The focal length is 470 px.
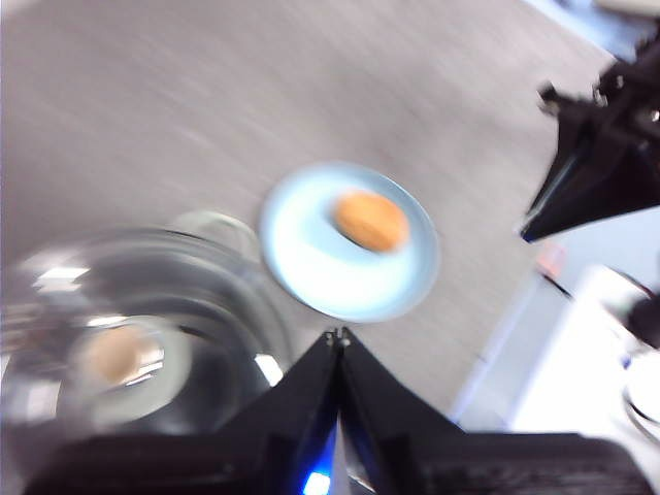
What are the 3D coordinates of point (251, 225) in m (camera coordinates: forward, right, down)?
(0.540, -0.100, -0.026)

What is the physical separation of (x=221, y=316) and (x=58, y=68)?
0.424 meters

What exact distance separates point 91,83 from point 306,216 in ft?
1.063

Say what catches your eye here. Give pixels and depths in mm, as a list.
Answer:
- potato (371, 221): 533 mm
- lid (135, 341): 306 mm
- plate (310, 259): 535 mm

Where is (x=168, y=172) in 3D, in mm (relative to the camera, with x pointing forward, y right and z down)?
(556, -200, -89)

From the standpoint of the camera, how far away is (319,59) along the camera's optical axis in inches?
26.37

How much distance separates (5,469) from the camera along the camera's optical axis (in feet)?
1.068

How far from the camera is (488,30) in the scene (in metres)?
0.752

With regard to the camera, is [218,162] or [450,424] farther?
[218,162]

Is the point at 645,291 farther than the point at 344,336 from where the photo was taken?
Yes

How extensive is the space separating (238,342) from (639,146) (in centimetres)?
32.5

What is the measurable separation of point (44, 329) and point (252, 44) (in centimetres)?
47.3

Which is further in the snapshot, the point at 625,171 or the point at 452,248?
the point at 452,248

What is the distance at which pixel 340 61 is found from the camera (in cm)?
67.5

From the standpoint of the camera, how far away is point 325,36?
2.266ft

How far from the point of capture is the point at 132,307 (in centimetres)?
38.7

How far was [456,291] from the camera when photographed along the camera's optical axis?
545 mm

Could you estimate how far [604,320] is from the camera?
22.01 inches
